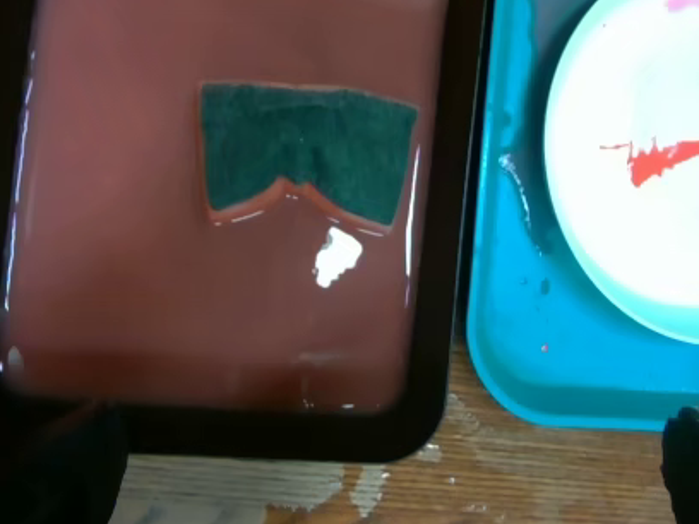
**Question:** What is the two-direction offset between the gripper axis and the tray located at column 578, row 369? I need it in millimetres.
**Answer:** Shift 89 mm to the right and 106 mm down.

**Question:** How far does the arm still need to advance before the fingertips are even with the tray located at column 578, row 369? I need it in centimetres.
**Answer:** Close to 14.4 cm.

